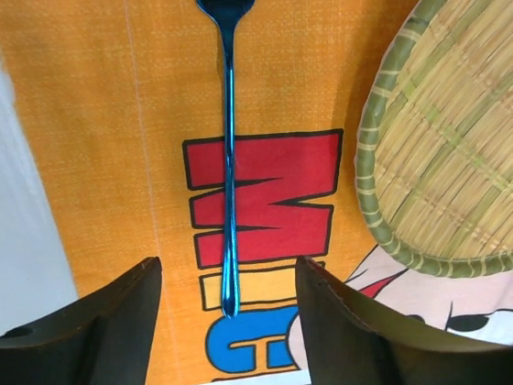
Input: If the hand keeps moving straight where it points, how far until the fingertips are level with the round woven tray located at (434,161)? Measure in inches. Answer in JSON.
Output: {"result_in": 2.2}
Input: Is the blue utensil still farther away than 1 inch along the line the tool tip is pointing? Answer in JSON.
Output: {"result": true}
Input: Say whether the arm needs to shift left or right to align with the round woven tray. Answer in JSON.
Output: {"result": "right"}
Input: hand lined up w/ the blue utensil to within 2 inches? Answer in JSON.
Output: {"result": false}
